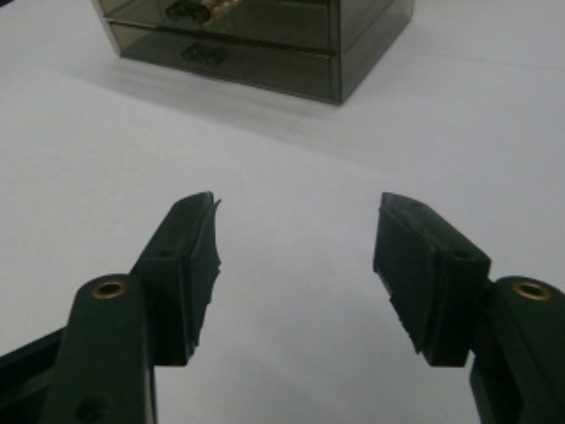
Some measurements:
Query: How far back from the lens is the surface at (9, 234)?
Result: Around 22 centimeters.
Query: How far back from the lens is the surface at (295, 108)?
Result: Around 26 centimeters.
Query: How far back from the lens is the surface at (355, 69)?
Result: Around 26 centimeters.
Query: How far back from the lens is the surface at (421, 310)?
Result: Around 8 centimeters.
